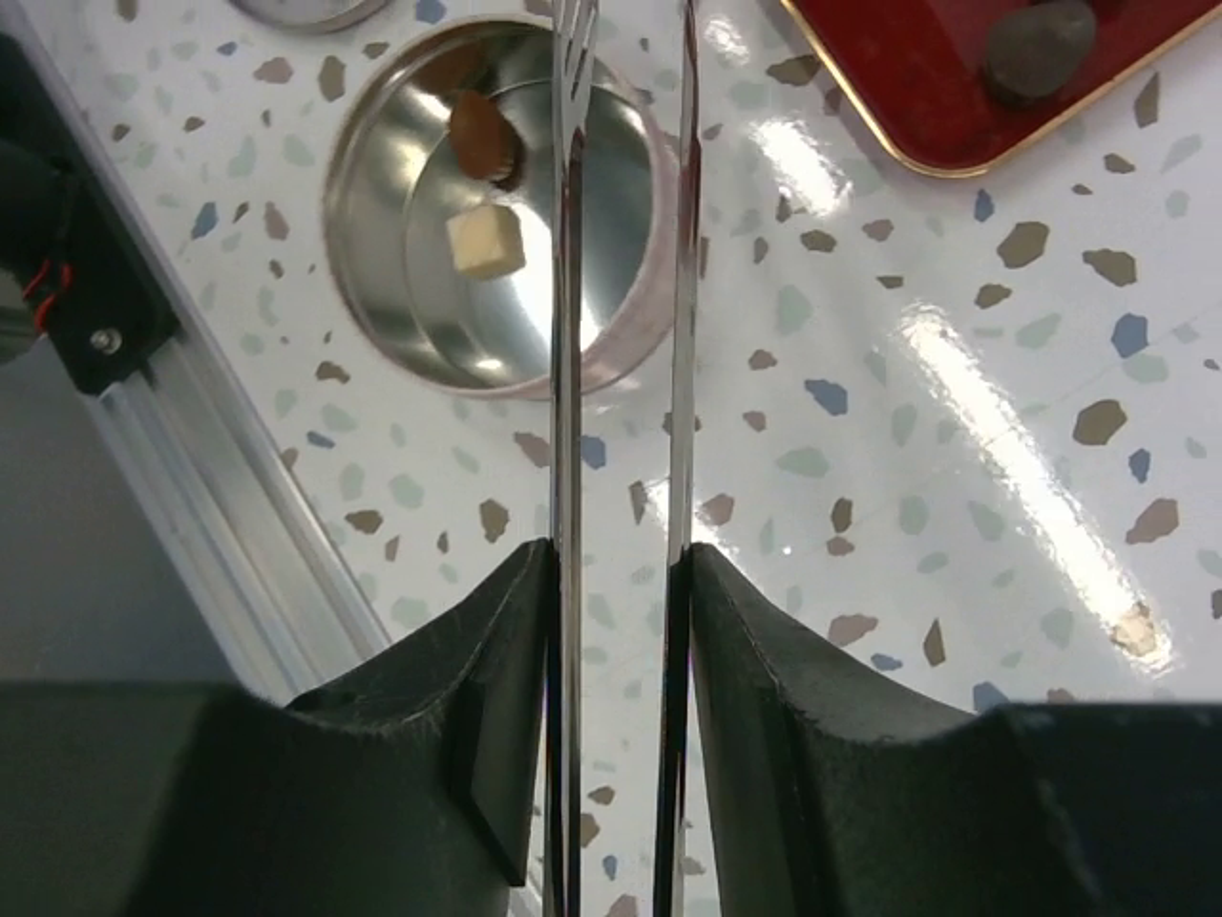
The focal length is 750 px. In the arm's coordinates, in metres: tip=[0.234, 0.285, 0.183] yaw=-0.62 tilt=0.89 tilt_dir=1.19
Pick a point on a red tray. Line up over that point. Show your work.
Red tray: pixel (905, 58)
Going straight down, the gripper lands at: (738, 506)
Offset right in the image ≈ 0.064 m
Offset up in the image ≈ 0.171 m
Image right, in the arm's axes = (cos(yaw), sin(yaw)) = (cos(-0.62), sin(-0.62)) = (0.814, -0.581)
Image up, in the arm's axes = (-sin(yaw), cos(yaw)) = (0.581, 0.814)
Move = offset right × image right + offset up × image up = 0.064 × (0.814, -0.581) + 0.171 × (0.581, 0.814) = (0.151, 0.102) m
New position = tip + move = (0.234, 0.285) + (0.151, 0.102) = (0.385, 0.387) m
Length of the move = √(0.151² + 0.102²) = 0.182 m
Lined up to begin with (within 0.02 m)? 0.182 ≥ 0.02, so no
